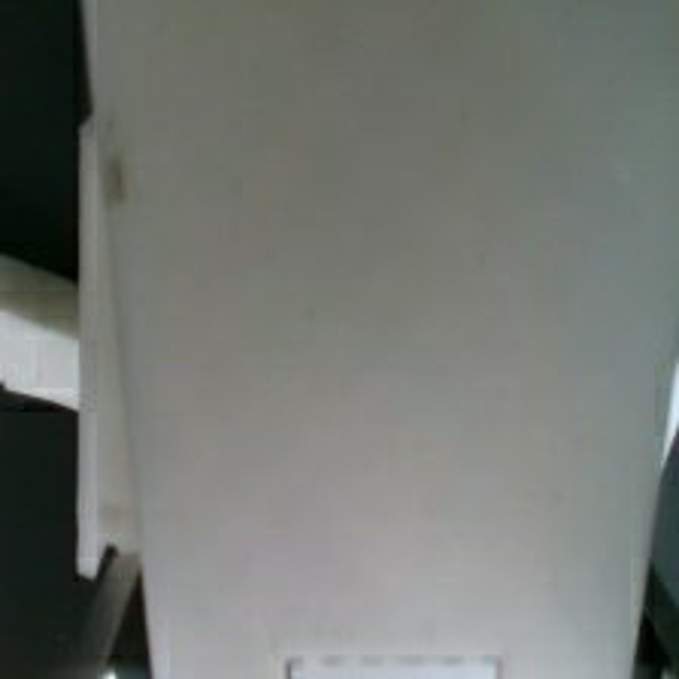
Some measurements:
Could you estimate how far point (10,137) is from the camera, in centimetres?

21.8 cm, roughly.

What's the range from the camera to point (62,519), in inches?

It's about 10.5 in away.

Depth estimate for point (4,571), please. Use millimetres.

Maybe 274 mm.

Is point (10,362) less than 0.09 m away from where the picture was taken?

No

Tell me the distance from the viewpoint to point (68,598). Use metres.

It's about 0.279 m away.

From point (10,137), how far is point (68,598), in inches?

~5.9 in

